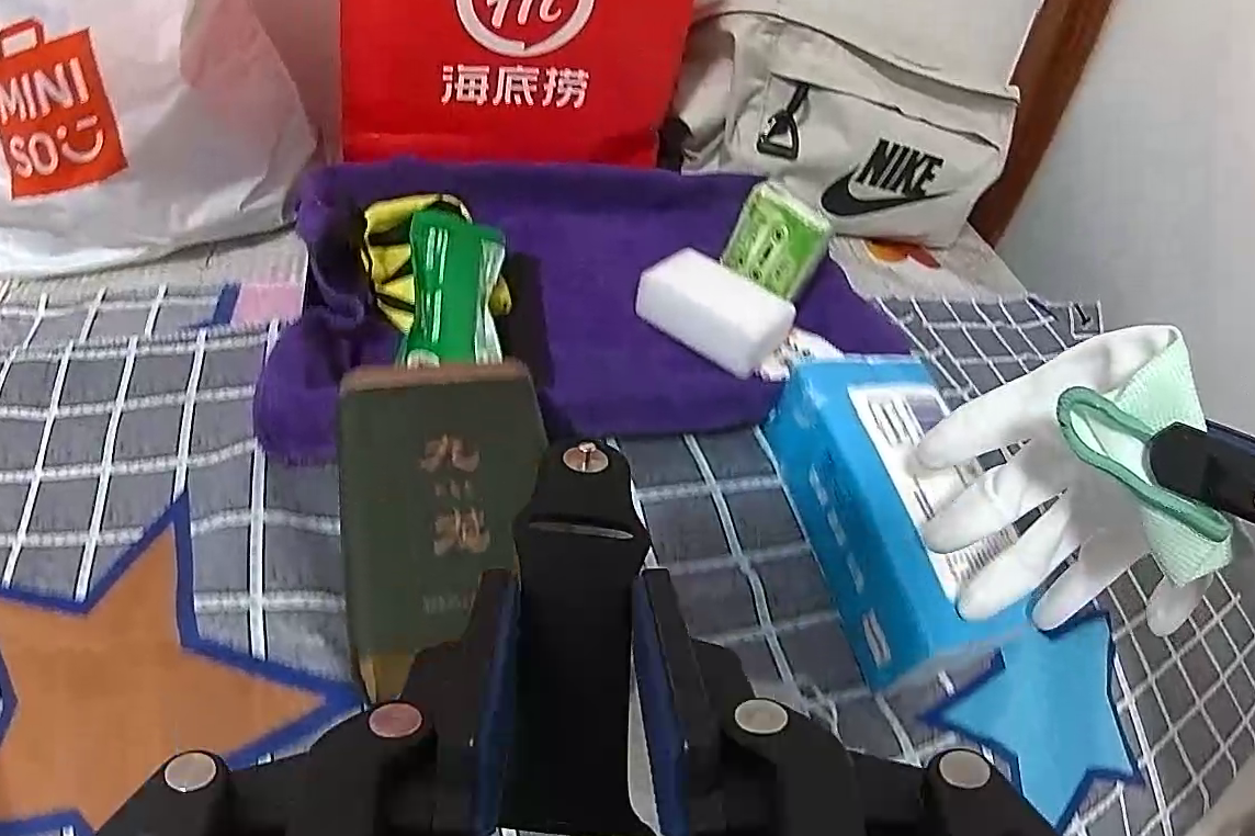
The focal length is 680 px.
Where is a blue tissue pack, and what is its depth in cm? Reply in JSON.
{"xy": [848, 422], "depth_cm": 29.2}
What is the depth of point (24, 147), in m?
0.254
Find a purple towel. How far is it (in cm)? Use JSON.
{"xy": [592, 224], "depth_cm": 45.8}
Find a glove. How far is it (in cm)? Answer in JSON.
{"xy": [1092, 521], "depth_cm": 17.0}
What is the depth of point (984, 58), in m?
0.575
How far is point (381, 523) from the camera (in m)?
0.214
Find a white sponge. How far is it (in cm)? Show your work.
Pixel: (726, 318)
Endpoints: (644, 272), (777, 347)
Apparent size = sqrt((777 - 644)^2 + (347 - 272)^2) = 153 px
Real size: about 8.6 cm
Depth = focal length * real size / apparent size = 680 * 8.6 / 153 = 38.2 cm
